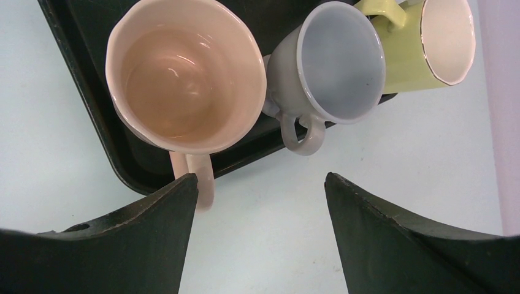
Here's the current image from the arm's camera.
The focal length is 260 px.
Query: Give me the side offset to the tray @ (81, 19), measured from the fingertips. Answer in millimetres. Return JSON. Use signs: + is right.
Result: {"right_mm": -131}
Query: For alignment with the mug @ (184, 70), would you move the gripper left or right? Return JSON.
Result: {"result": "left"}
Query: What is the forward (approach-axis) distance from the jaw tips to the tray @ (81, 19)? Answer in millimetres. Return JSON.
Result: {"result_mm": 111}
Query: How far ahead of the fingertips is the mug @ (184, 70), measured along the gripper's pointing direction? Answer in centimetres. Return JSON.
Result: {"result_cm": 11.0}
